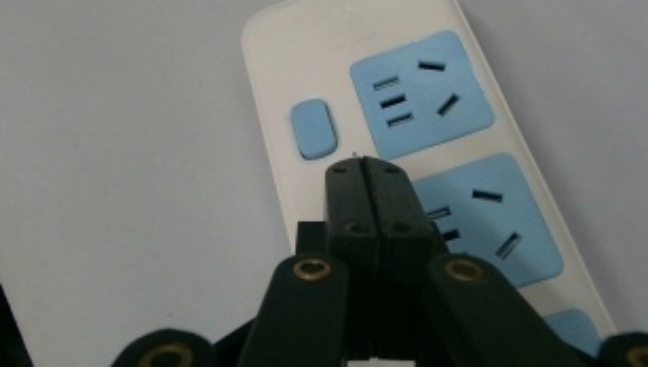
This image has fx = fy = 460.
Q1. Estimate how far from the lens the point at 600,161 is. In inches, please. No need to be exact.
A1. ~6 inches

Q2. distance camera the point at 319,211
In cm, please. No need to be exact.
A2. ~13 centimeters

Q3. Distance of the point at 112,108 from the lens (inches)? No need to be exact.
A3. ~7 inches

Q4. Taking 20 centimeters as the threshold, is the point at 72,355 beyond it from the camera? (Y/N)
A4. N

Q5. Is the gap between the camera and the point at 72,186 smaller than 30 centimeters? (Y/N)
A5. Y

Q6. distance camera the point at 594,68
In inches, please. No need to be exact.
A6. ~6 inches

